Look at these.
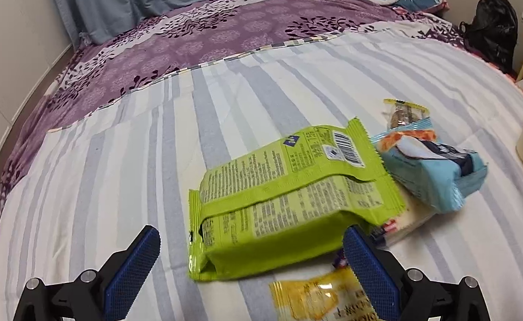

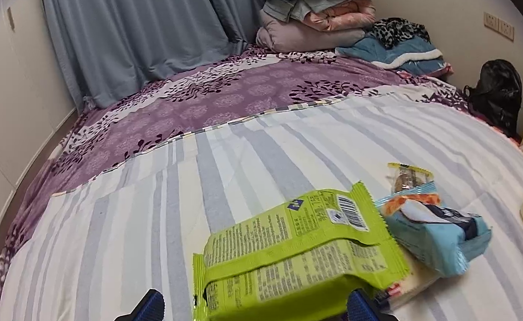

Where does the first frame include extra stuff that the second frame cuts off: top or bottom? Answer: bottom
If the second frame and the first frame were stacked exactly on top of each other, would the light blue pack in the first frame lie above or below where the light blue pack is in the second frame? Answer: above
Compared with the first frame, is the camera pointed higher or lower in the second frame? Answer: higher
